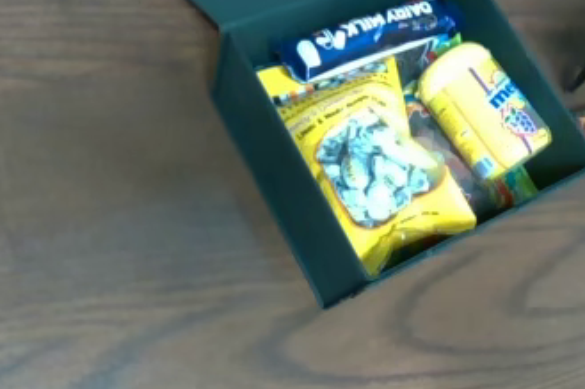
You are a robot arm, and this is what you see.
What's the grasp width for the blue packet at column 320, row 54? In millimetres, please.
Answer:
33
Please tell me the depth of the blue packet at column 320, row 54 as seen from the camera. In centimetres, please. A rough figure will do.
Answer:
40
